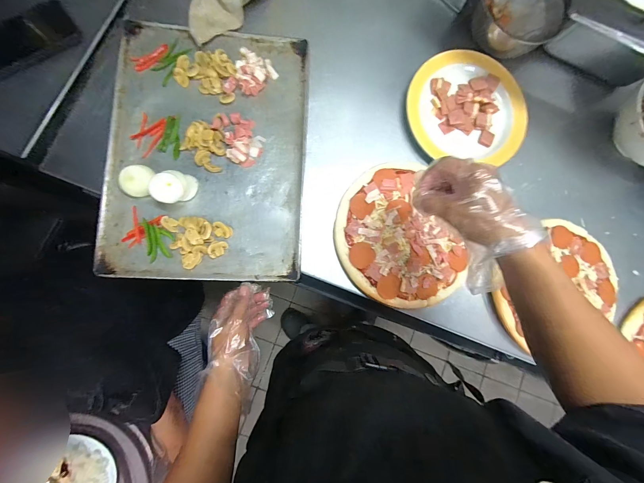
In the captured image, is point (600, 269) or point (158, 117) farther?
point (600, 269)

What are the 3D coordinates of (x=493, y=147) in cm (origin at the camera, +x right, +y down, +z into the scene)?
(34.1, -18.7, 56.0)

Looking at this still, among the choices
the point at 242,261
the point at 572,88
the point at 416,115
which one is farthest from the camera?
the point at 572,88

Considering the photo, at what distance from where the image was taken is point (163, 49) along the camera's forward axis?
0.512 metres

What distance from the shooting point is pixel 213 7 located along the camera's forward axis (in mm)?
523

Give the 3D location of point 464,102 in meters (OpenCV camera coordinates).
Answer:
(0.279, -0.273, 0.551)

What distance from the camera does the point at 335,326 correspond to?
1328 millimetres

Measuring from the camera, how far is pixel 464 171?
315mm

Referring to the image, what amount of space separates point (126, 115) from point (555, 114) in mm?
878

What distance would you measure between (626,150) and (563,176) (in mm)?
138

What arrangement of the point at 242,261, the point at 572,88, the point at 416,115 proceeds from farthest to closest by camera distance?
the point at 572,88 → the point at 416,115 → the point at 242,261

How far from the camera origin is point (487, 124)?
1.826 ft

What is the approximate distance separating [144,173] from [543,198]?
2.447 feet

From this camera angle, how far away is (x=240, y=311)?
438 mm

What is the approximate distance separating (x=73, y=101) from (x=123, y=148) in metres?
0.129

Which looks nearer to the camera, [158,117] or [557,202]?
[158,117]

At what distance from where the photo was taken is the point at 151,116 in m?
0.503

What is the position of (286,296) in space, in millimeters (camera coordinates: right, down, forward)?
(-167, 260, 1324)

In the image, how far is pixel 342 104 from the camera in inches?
21.88

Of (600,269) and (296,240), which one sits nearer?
(296,240)

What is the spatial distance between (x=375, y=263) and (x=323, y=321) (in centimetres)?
91.1

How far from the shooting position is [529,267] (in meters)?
0.292

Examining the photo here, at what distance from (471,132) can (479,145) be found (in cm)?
2.9
